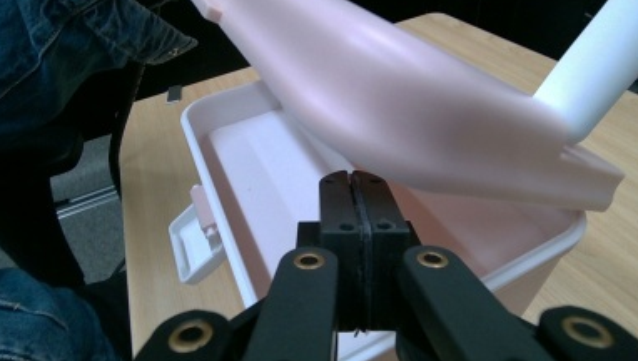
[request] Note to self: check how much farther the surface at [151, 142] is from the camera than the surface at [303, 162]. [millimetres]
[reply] 232 mm.
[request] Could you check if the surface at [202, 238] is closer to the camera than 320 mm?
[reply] Yes.
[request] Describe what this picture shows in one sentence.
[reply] A black robotic gripper is positioned in front of an open pale pink and white plastic box on a wooden table, with its lid raised at an angle.
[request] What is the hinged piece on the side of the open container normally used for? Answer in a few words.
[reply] Fastening the lid shut
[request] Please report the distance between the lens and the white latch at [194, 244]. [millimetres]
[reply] 208 mm.
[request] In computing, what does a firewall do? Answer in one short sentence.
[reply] It monitors network traffic and blocks connections that break its security rules.
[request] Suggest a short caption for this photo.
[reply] Gripper at an open pink box
